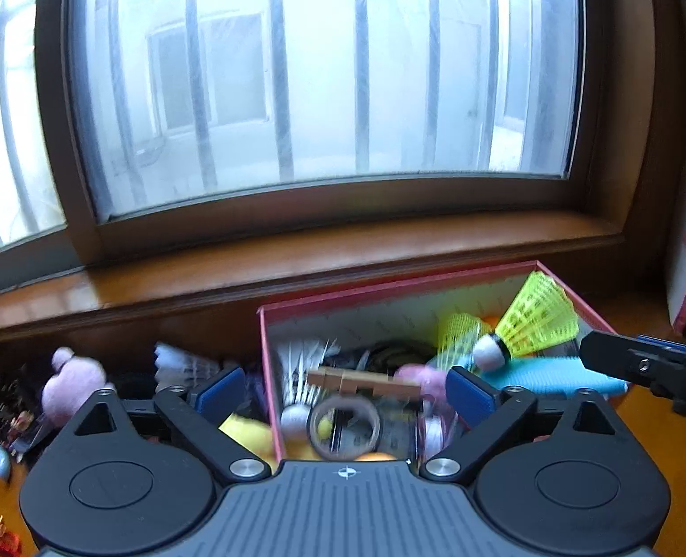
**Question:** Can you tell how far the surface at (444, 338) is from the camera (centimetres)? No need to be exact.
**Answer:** Roughly 29 centimetres.

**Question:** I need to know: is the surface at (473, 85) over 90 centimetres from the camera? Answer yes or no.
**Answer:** No.

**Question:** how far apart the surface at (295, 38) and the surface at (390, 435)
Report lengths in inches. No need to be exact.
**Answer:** Roughly 19 inches.

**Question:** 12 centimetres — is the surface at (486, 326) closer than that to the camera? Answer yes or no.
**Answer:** No.

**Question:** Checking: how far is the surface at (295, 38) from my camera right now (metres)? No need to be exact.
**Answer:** Roughly 0.37 metres.

